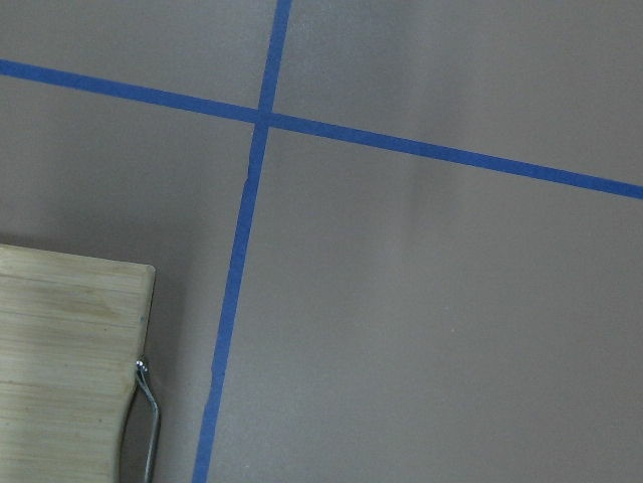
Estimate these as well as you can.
Has the point at (526,328) got more than 80 cm of space between it and the camera?
No
How much is the distance from the point at (272,50) to the point at (169,40)? Measure in cm. Round it. Tell me briefly.
A string stretched from the point at (272,50) to the point at (169,40) would measure 7 cm.
Range to the point at (169,40)? Measure in cm. Round it. Tell me briefly.
From the viewpoint of this photo, the point at (169,40) is 33 cm away.
